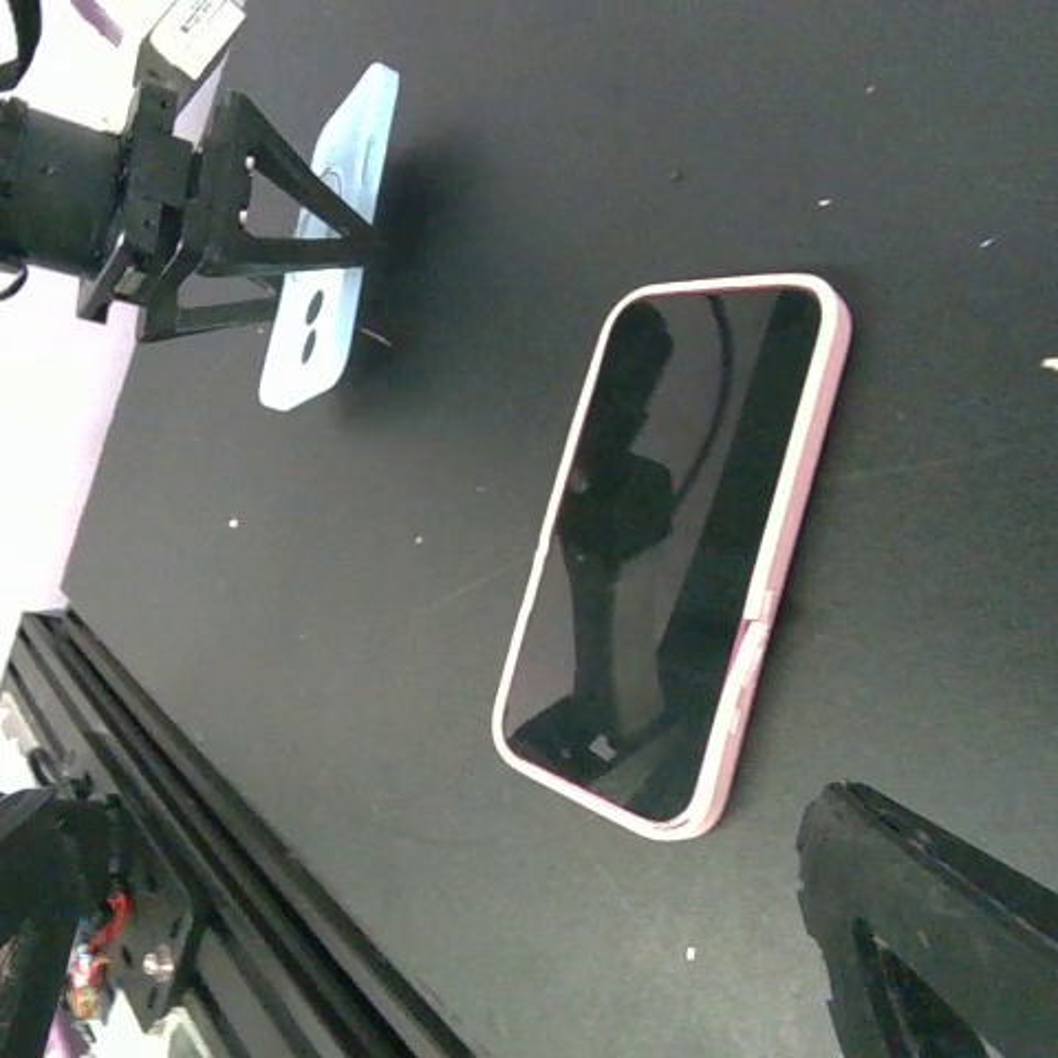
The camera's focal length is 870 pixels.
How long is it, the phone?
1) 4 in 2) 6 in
2
